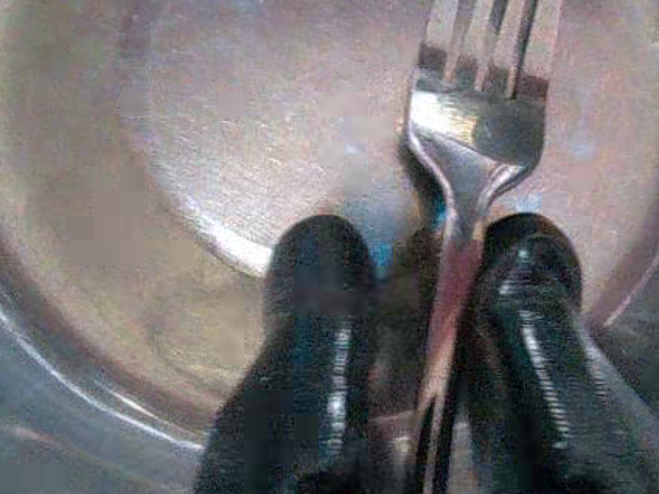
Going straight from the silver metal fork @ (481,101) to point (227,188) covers 0.049 m.
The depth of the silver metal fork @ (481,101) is 0.102 m.
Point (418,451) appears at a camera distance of 0.081 m.
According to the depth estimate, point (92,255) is 0.121 m from the camera.
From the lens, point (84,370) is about 0.122 m away.
